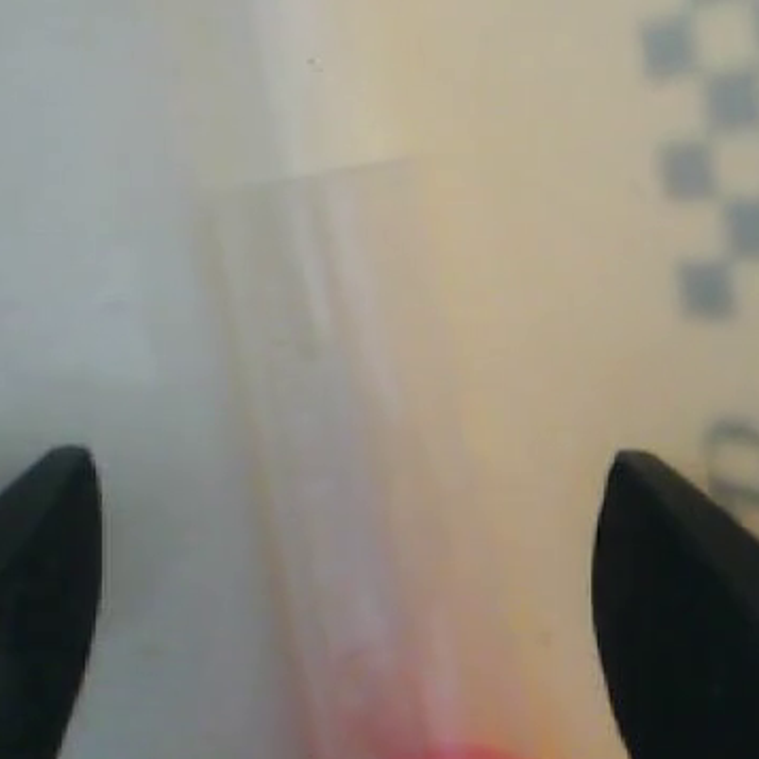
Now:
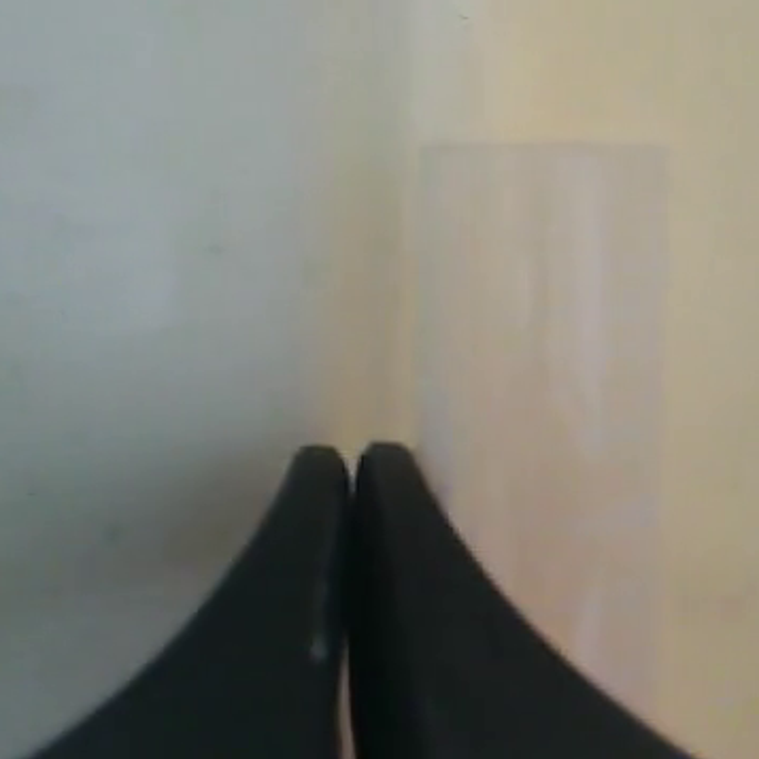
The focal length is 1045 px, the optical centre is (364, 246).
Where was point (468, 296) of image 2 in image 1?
[362, 309]
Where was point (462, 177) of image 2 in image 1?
[335, 203]
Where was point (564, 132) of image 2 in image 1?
[419, 145]
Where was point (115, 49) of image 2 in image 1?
out of view
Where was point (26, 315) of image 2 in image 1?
out of view
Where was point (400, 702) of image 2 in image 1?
on the gripper
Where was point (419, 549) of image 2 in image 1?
on the gripper
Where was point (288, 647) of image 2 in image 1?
on the gripper
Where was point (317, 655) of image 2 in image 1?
on the gripper
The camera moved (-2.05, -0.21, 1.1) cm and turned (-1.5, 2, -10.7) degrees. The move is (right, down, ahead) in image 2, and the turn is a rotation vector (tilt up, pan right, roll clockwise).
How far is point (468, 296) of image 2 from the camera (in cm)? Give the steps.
In image 1: (362, 309)
Lens distortion: small
Corrected for the turn = (362, 309) rotated by (1.5, -2, 10.7) degrees = (317, 277)
Disparity in x = 317 - 468 = -151 px
Pixels from centre = 317 - 364 = -47 px
Depth = (focal length * move right - pixels from centre * move ahead) / disparity = (1045 * (-2.05) - (-47) * 1.1) / (-151) = (-2142.25 - (-51.7)) / (-151) = -2090.55 / (-151) = 13.8 cm
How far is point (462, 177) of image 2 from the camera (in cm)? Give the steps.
In image 1: (335, 203)
Lens distortion: small
Corrected for the turn = (335, 203) rotated by (1.5, -2, 10.7) degrees = (310, 168)
Disparity in x = 310 - 462 = -152 px
Pixels from centre = 310 - 364 = -54 px
Depth = (focal length * move right - pixels from centre * move ahead) / disparity = (1045 * (-2.05) - (-54) * 1.1) / (-152) = (-2142.25 - (-59.4)) / (-152) = -2082.85 / (-152) = 13.7 cm
